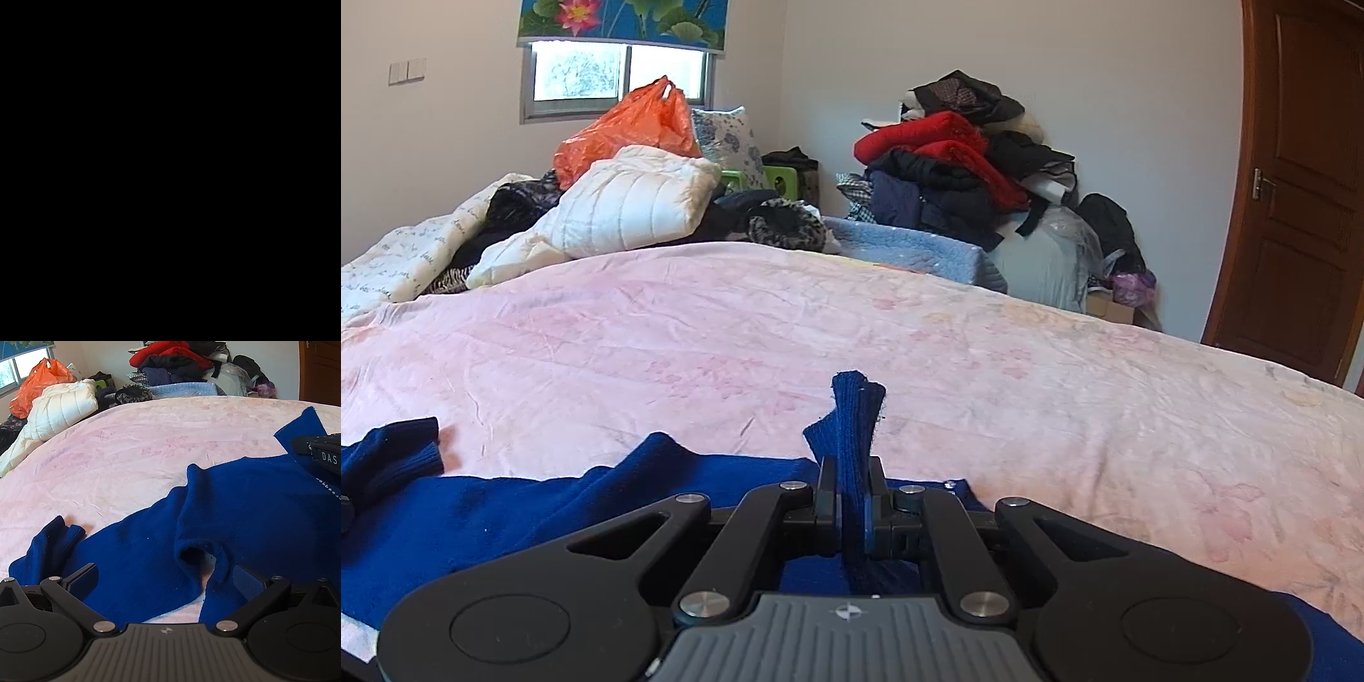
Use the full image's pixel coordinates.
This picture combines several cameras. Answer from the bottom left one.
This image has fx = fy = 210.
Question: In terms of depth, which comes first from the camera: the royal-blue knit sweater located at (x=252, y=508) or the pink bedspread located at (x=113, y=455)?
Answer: The royal-blue knit sweater.

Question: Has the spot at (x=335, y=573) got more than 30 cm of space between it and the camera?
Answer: Nope.

